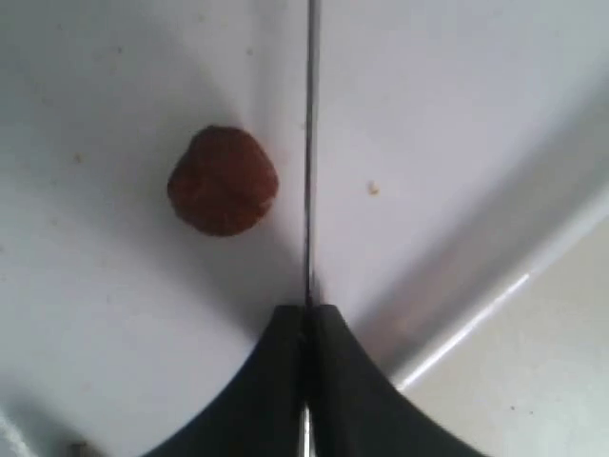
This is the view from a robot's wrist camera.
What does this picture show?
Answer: It shows a dark gripper and a thin metal rod over a white tray-like surface with a round reddish-brown item on it.
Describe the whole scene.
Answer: A thin metal rod, like a skewer, runs down from the top of the view to a dark gripper at the bottom. To its left, a round, wrinkled, reddish-brown item sits on a white surface with a raised edge, which looks like a tray. A few small crumbs or specks are scattered on the surface, and the picture is slightly blurry.
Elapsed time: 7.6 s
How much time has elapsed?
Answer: 7.6 seconds have elapsed.
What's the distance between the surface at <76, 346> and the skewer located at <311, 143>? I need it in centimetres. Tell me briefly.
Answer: distance from the surface at <76, 346> to the skewer located at <311, 143> is roughly 8.3 cm
